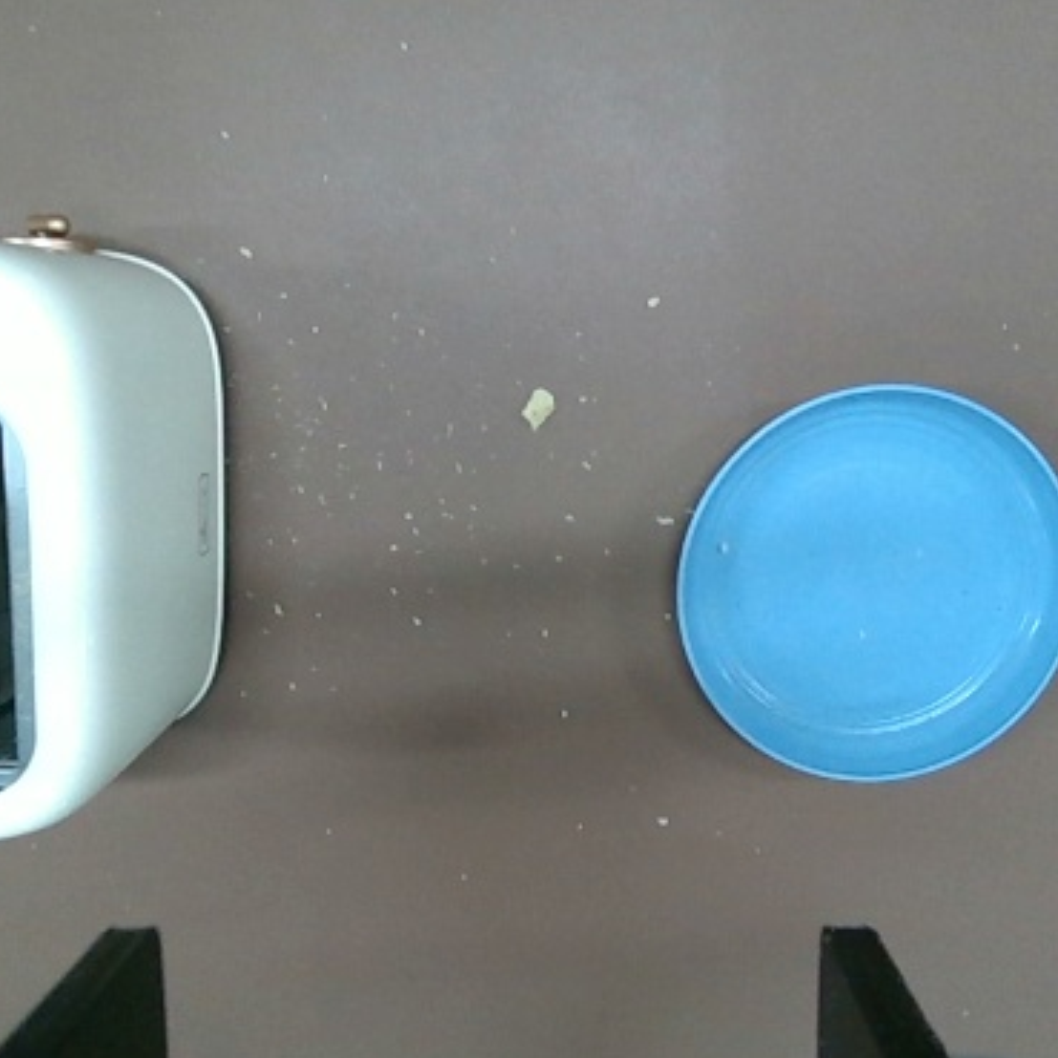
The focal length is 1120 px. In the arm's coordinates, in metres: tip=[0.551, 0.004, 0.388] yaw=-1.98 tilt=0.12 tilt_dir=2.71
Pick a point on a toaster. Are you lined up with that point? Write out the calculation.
Toaster: at (73, 491)
Going straight down, the gripper lands at: (547, 491)
Gap right in the image ≈ -0.164 m
Gap up in the image ≈ 0.030 m
Image right, in the arm's axes = (cos(yaw), sin(yaw)) = (cos(-1.98), sin(-1.98)) = (-0.398, -0.917)
Image up, in the arm's axes = (-sin(yaw), cos(yaw)) = (0.917, -0.398)
Move = gap right × image right + gap up × image up = -0.164 × (-0.398, -0.917) + 0.030 × (0.917, -0.398) = (0.093, 0.138) m
New position = tip + move = (0.551, 0.004) + (0.093, 0.138) = (0.644, 0.142) m
Distance to move = √(0.093² + 0.138²) = 0.166 m
Lined up (within 0.02 m)? 0.166 ≥ 0.02, so no
